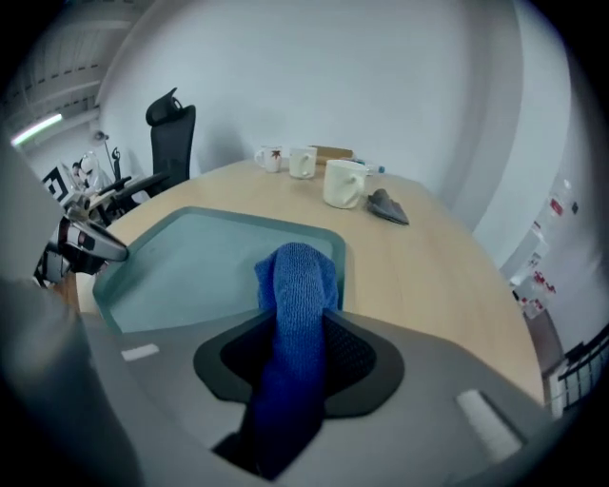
> Tell me how far into the scene the surface at (x=239, y=219) sits, measured from the camera. [centimetres] A rough figure will do.
24
> depth of the surface at (x=242, y=329)
[centimetres] A rough figure will do.
6
> Measure the surface at (x=241, y=236) to the surface at (x=239, y=219), straight line. [centimetres] A rough figure will do.
5
> Which of these is closer to the viewer: the surface at (x=241, y=236) or the surface at (x=301, y=371)?
surface at (x=301, y=371)
> Determine the distance from the surface at (x=258, y=245) to the surface at (x=242, y=329). [centimetres] A rough figure will do.
14
> Estimate the camera's range to the surface at (x=245, y=286). [centimetres] A rough figure will do.
15
> I need to know which is nearer the camera, the surface at (x=258, y=245) or the surface at (x=356, y=223).
surface at (x=258, y=245)
> how far apart the surface at (x=301, y=371) and the surface at (x=356, y=223)
[centimetres] A rough figure will do.
24
